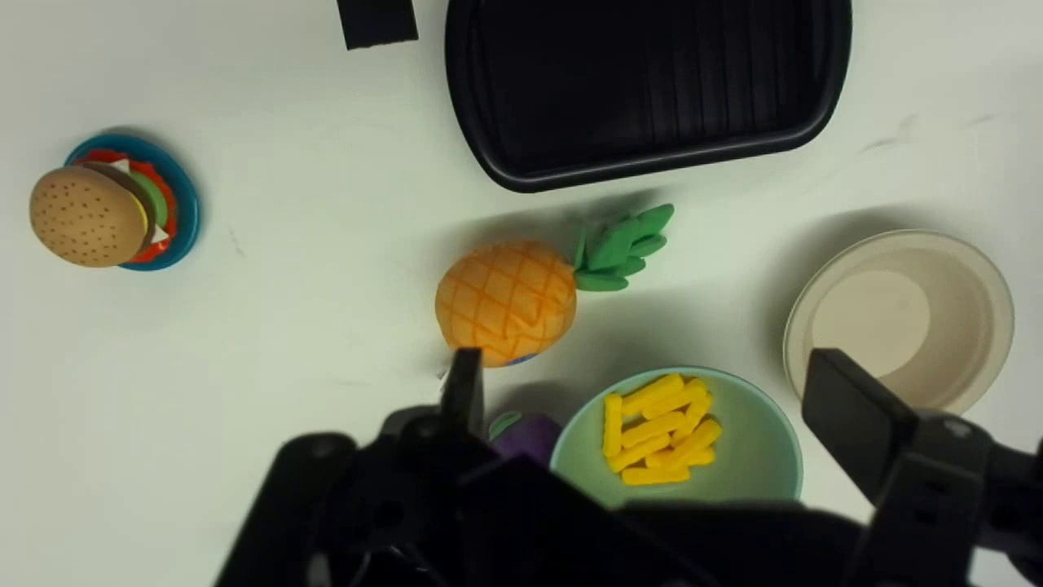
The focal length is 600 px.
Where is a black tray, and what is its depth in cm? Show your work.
Position in the image: (609, 88)
Endpoints: (451, 96), (838, 96)
Apparent span = 838 - 451 = 387 px
Real span ≈ 25.6 cm
Depth = focal length * real span / apparent span = 600 * 25.6 / 387 = 39.7 cm
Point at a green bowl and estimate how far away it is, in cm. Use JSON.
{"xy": [754, 471], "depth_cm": 44.0}
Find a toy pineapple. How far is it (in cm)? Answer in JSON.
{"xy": [505, 298], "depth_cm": 37.8}
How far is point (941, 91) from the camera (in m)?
0.41
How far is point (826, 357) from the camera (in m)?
0.15
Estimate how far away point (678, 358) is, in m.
0.47
